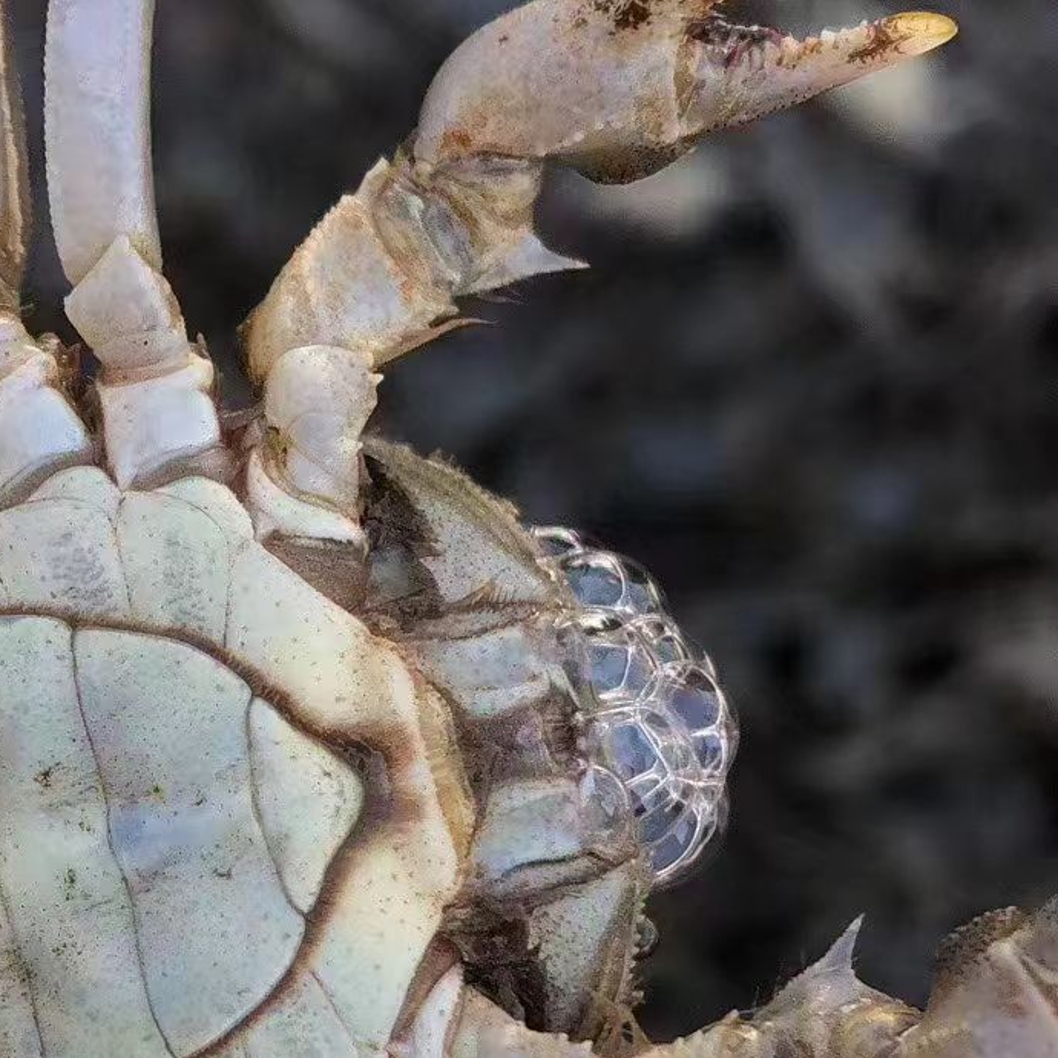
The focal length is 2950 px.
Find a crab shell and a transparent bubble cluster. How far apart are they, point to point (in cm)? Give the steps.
Crab shell: at (187, 828), depth: about 8.2 cm
Transparent bubble cluster: at (646, 703), depth: about 8.8 cm
Difference across the image: about 1.4 cm
Depth difference = 8.8 - 8.2 = 0.6 cm
Straight-line distance = sqrt(difference across the image^2 + depth difference^2) = sqrt(1.4^2 + 0.6^2) = 1.5 cm
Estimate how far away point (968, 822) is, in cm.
11.0
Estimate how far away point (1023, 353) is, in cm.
11.2
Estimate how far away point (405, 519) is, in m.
0.087
